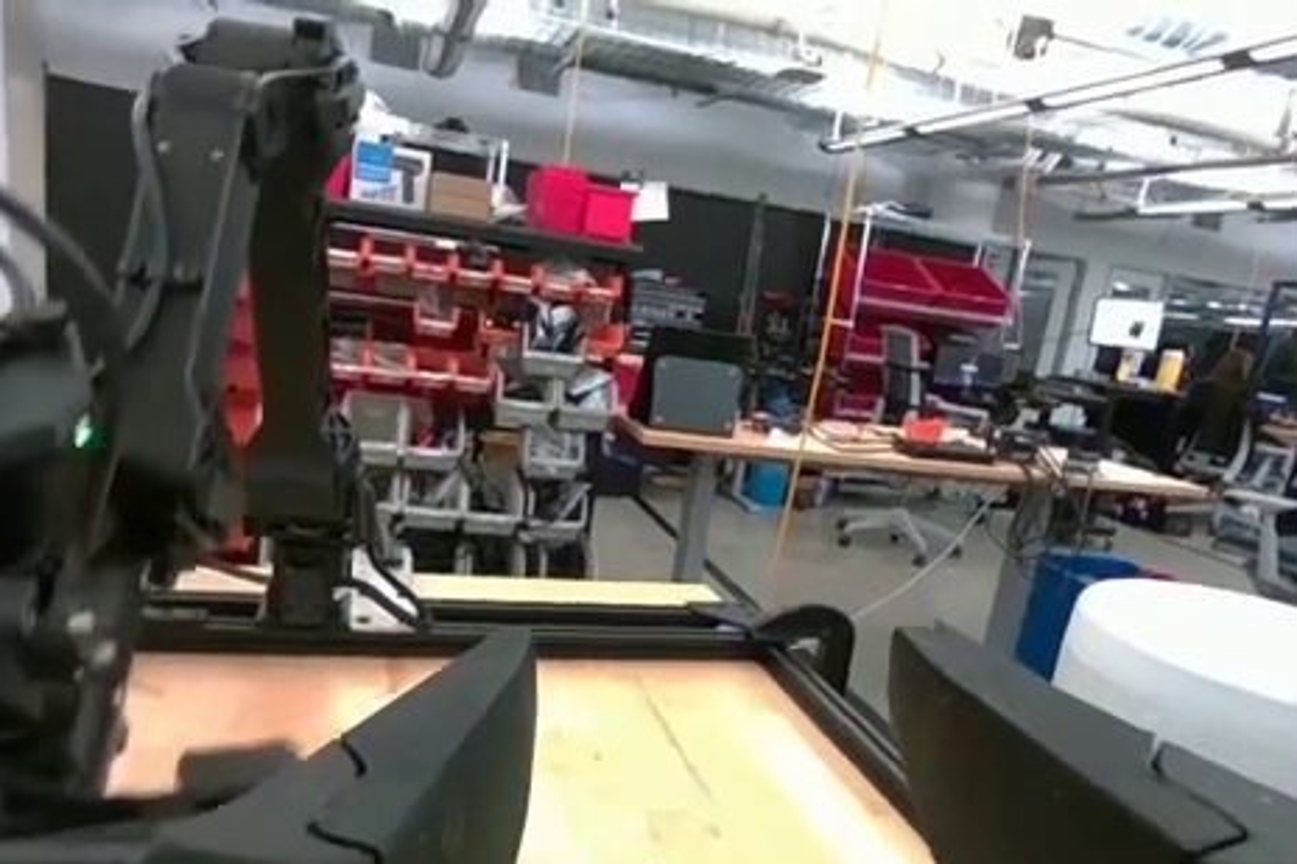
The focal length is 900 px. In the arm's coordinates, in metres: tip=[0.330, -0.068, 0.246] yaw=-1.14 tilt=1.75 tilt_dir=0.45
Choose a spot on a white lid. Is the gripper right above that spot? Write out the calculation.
White lid: pixel (1239, 669)
Spot straight below the gripper: below the picture
Error right in the picture ≈ 0.167 m
Error up in the picture ≈ 0.133 m
Picture right, in the arm's axes = (cos(yaw), sin(yaw)) = (cos(-1.14), sin(-1.14)) = (0.418, -0.909)
Picture up, in the arm's axes = (-sin(yaw), cos(yaw)) = (0.909, 0.418)
Move = error right × picture right + error up × picture up = 0.167 × (0.418, -0.909) + 0.133 × (0.909, 0.418) = (0.191, -0.096) m
New position = tip + move = (0.330, -0.068) + (0.191, -0.096) = (0.521, -0.164) m
Length of the move = √(0.191² + (-0.096)²) = 0.214 m
Lined up (within 0.02 m)? 0.214 ≥ 0.02, so no
